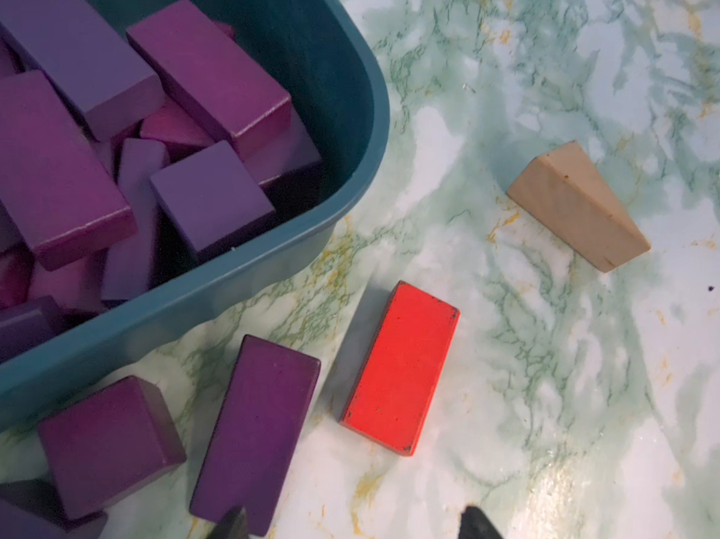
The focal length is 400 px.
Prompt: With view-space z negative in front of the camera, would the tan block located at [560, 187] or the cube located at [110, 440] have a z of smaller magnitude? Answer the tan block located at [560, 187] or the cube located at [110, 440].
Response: The cube.

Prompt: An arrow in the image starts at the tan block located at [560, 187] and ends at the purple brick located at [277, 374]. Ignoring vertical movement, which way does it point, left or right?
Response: Left.

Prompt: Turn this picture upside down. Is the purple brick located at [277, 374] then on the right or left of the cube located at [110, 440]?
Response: Left.

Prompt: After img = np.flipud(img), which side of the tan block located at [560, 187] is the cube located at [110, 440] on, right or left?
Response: Left.

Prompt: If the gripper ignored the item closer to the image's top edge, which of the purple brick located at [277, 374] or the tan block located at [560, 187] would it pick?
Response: The purple brick.

